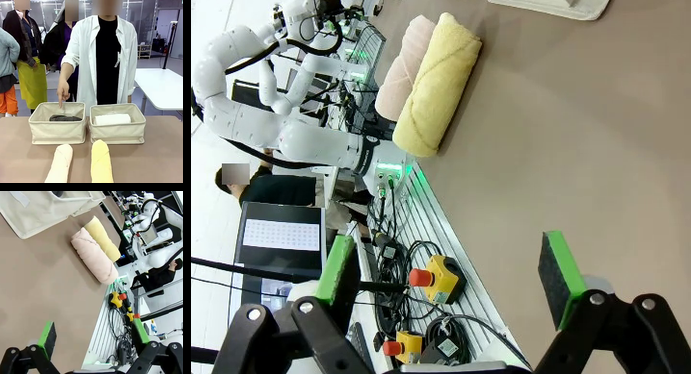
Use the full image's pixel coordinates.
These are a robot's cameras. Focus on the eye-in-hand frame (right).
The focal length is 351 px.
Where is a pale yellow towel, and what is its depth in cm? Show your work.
Location: (437, 85)
Endpoints: (410, 153), (463, 26)
Size in pixels = √((463 − 410)² + (153 − 26)²) = 138 px
True size ≈ 21.8 cm
Distance from the camera = focal length × true size ÷ size in pixels = 351 × 21.8 ÷ 138 = 55.4 cm
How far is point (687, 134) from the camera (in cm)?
22.1
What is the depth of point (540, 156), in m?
0.366
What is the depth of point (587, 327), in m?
0.084
